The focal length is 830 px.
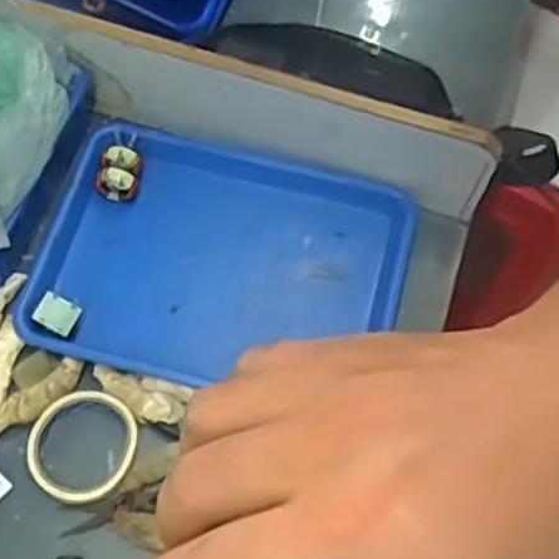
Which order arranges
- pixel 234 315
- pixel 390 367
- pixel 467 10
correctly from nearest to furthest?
pixel 390 367 → pixel 234 315 → pixel 467 10

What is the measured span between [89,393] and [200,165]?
261mm

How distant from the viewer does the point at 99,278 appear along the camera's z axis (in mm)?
763

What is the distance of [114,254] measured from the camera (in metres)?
0.784

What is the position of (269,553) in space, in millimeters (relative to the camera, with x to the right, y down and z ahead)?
(-3, 74, 229)

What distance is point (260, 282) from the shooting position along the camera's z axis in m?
0.810

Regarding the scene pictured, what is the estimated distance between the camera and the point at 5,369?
72.6 centimetres

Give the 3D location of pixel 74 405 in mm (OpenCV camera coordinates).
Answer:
(-181, 111, 723)

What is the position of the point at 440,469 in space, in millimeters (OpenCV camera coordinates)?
(43, 51, 229)

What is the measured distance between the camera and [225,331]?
2.537ft

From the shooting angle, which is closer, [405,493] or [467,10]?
[405,493]

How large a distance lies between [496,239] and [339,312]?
0.554m

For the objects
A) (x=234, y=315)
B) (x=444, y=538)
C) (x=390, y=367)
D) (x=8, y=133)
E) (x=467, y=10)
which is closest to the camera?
(x=444, y=538)

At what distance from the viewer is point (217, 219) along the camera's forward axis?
2.718ft

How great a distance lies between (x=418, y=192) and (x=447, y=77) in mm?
283

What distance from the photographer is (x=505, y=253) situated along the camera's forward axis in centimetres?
128.1

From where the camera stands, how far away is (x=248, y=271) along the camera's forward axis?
0.813 m

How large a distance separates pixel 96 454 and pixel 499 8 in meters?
0.703

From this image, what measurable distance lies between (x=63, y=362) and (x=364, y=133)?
0.342m

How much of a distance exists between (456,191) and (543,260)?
0.525m

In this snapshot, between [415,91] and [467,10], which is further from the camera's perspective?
[467,10]

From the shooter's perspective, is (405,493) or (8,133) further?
(8,133)

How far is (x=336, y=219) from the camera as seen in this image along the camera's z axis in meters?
0.835
